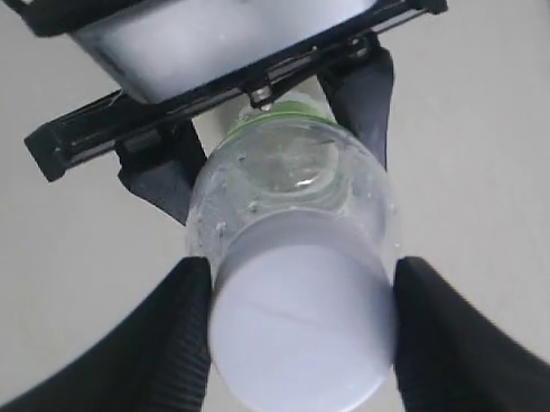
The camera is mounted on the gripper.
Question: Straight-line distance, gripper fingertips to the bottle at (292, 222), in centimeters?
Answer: 1.9

